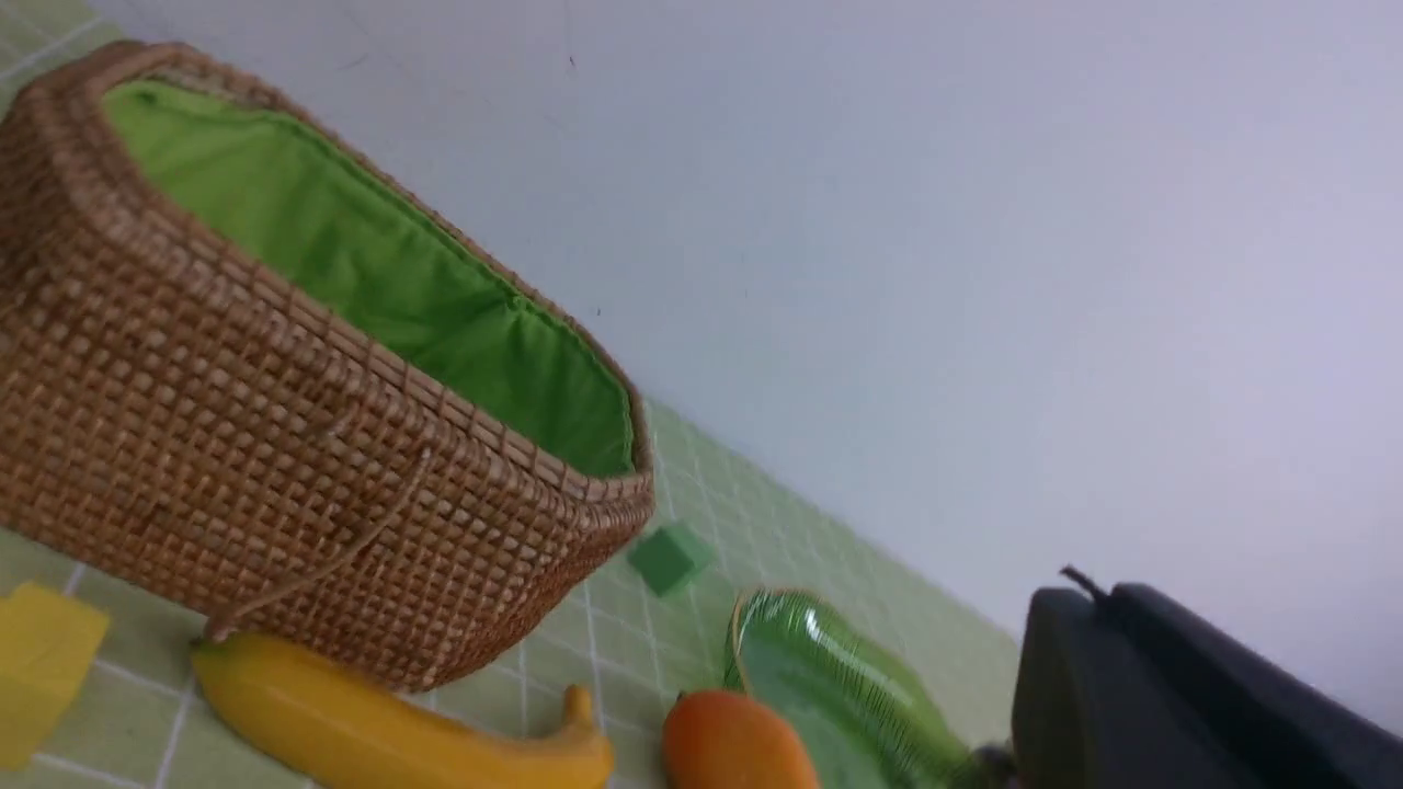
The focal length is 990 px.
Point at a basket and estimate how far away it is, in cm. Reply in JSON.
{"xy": [275, 438], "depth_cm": 32.4}
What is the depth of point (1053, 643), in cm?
10.4
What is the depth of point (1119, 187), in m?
0.825
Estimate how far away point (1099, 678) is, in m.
0.095
